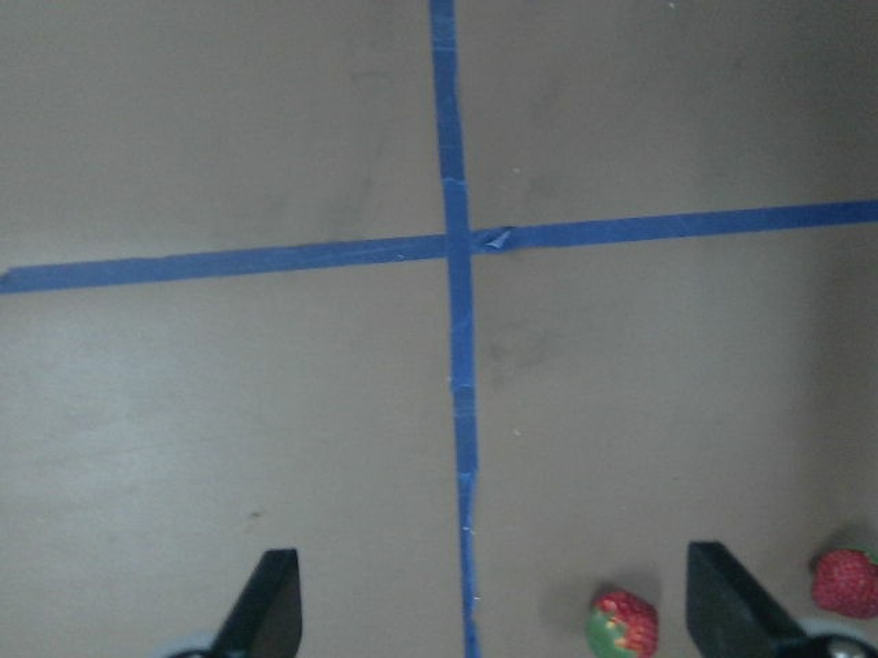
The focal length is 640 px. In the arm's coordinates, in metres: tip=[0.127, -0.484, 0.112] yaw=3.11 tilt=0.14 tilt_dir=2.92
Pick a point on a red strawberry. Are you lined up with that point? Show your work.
Red strawberry: pixel (845, 579)
Going straight down, the gripper lands at: (433, 428)
Gap right in the picture ≈ 0.191 m
Gap up in the picture ≈ -0.078 m
Picture right, in the arm's axes = (cos(yaw), sin(yaw)) = (cos(3.11), sin(3.11)) = (-1.000, 0.032)
Picture up, in the arm's axes = (-sin(yaw), cos(yaw)) = (-0.032, -1.000)
Move = gap right × picture right + gap up × picture up = 0.191 × (-1.000, 0.032) + (-0.078) × (-0.032, -1.000) = (-0.189, 0.084) m
Goal = tip + move = (0.127, -0.484) + (-0.189, 0.084) = (-0.062, -0.400) m
Length of the move = √((-0.189)² + 0.084²) = 0.207 m
Lined up (within 0.02 m)? 0.207 ≥ 0.02, so no
